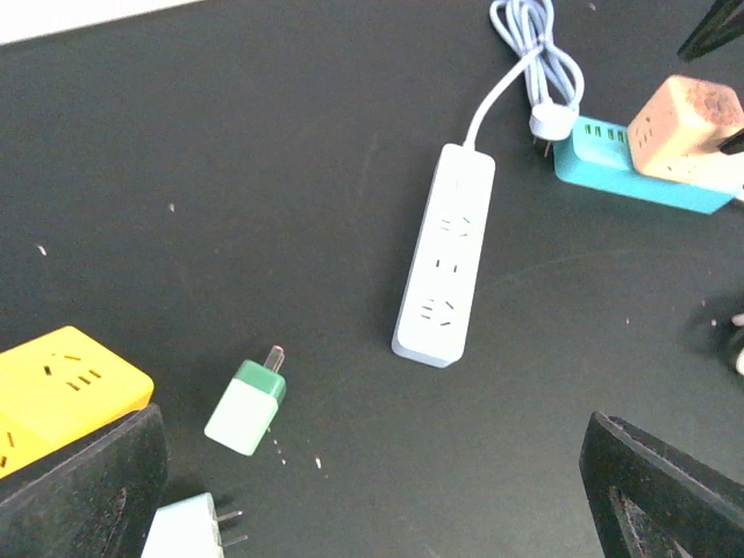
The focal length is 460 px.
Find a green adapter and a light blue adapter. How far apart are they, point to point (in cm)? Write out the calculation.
Green adapter: at (245, 405), depth ~ 24.3 cm
Light blue adapter: at (187, 536), depth ~ 22.5 cm
Offset in the image plane ~ 6.6 cm
Depth offset = 24.3 - 22.5 = 1.8 cm
Straight-line distance = sqrt(offset in the image plane**2 + depth offset**2) = sqrt(6.6**2 + 1.8**2) = 6.8 cm
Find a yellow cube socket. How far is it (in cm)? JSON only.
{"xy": [64, 390], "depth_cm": 20.6}
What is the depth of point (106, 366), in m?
0.228
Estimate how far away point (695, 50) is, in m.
0.345
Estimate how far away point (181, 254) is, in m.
0.315
